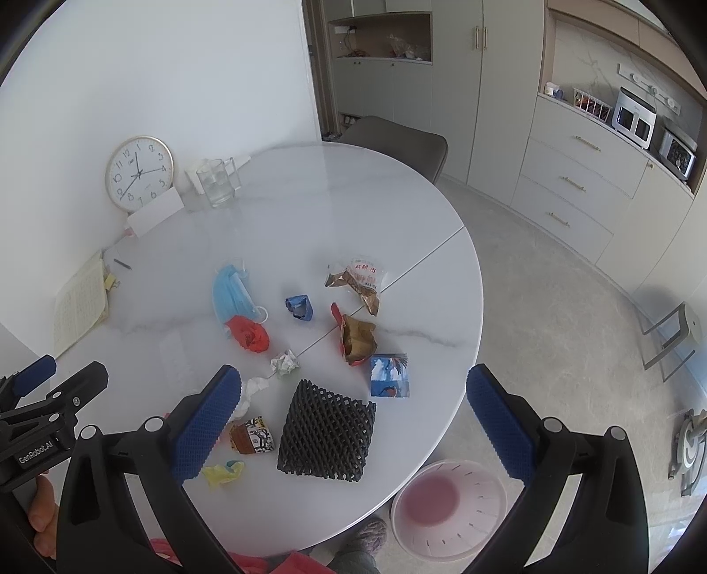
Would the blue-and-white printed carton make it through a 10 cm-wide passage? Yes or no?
Yes.
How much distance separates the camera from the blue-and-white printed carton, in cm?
34.5 cm.
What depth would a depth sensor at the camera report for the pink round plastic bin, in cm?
55.0 cm.
